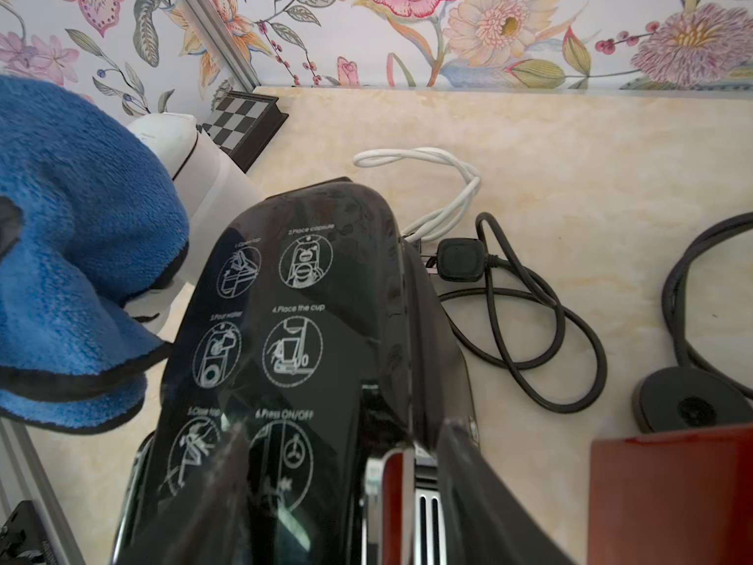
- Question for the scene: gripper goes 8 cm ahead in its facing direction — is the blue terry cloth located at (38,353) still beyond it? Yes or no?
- No.
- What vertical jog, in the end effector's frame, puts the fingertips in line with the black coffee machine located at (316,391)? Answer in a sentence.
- In the gripper frame, the vertical correction needed to align with the black coffee machine is 1.4 cm up.
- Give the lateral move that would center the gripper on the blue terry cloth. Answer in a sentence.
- Measured left/right from the fingertips, the blue terry cloth sits 11.9 cm left.
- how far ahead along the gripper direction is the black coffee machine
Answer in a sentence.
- Along where the gripper points, the separation between its tips and the black coffee machine is 0.6 cm.
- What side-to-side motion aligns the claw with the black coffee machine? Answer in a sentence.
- For the fingers to line up with the black coffee machine, the hand should shift 0.8 cm left.
